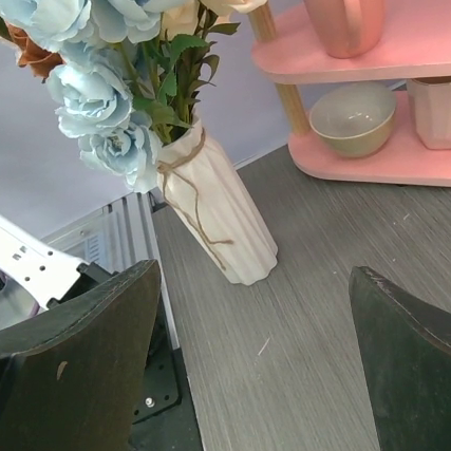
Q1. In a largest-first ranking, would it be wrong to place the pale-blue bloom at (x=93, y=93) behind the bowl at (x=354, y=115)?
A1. No.

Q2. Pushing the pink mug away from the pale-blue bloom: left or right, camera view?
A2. Right.

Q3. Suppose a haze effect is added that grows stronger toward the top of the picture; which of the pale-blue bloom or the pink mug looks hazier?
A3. The pink mug.

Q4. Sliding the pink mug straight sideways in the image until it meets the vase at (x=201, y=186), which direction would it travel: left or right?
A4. Left.

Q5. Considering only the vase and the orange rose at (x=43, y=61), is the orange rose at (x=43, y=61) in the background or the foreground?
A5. The foreground.

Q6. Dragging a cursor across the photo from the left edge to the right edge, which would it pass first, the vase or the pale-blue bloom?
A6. The pale-blue bloom.

